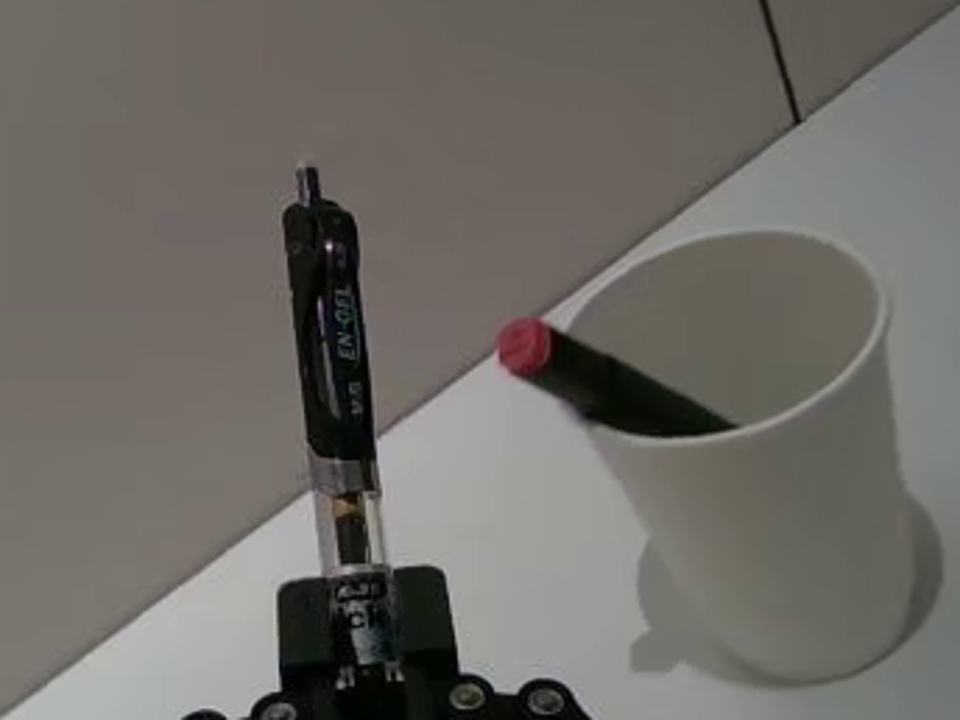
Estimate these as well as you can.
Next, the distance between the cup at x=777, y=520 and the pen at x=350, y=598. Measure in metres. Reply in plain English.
Straight-line distance, the cup at x=777, y=520 to the pen at x=350, y=598: 0.149 metres.
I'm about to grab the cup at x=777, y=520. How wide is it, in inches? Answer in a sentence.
The cup at x=777, y=520 has a width of 2.8 inches.
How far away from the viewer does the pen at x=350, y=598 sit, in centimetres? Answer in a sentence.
Measured from the camera, the pen at x=350, y=598 is 16.8 centimetres away.
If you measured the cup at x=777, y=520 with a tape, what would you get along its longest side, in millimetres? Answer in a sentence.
The true length of the cup at x=777, y=520, not its pixel size, is 127 millimetres.
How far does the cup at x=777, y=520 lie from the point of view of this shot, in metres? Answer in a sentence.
In camera coordinates, the cup at x=777, y=520 has a depth of 0.270 metres.
